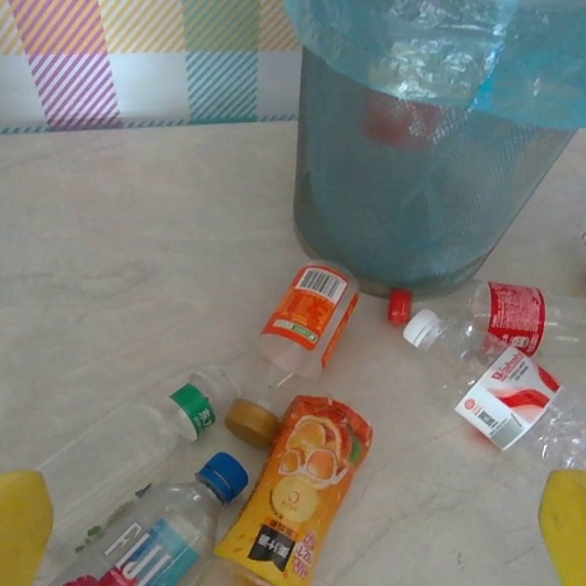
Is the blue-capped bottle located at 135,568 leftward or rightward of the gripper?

To grasp the blue-capped bottle located at 135,568, the jaws have to slide left.

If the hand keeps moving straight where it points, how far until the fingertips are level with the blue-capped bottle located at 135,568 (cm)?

In the pointing direction, the distance still to close between the jaws and the blue-capped bottle located at 135,568 is 11.9 cm.

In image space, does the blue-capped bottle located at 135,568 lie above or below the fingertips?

In the shot, the blue-capped bottle located at 135,568 is below the fingertips.

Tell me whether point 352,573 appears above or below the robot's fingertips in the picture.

In the picture, point 352,573 is below the robot's fingertips.

